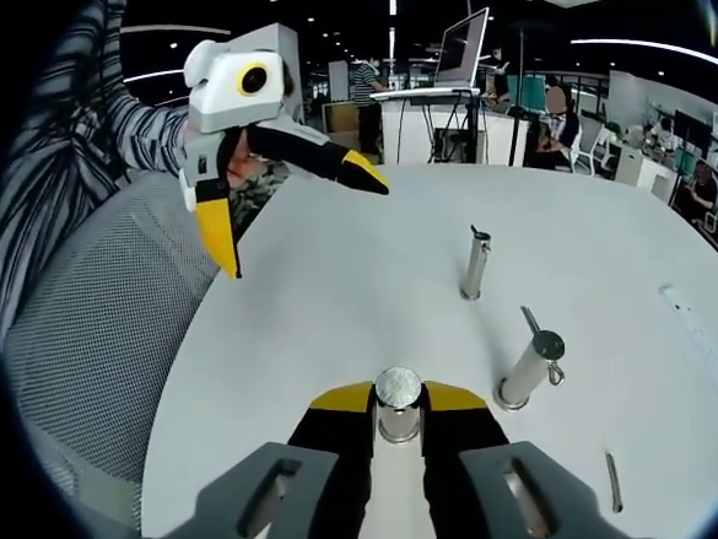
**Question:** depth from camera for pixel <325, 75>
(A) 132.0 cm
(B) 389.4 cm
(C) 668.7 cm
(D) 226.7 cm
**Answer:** B

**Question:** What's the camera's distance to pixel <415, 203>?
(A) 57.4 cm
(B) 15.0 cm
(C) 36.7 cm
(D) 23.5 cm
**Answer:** C

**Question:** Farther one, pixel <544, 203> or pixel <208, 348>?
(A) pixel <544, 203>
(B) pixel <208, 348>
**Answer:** A

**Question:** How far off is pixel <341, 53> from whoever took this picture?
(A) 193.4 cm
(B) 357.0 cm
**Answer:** B

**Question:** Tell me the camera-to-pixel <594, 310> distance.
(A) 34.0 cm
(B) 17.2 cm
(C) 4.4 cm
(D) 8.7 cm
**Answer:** B

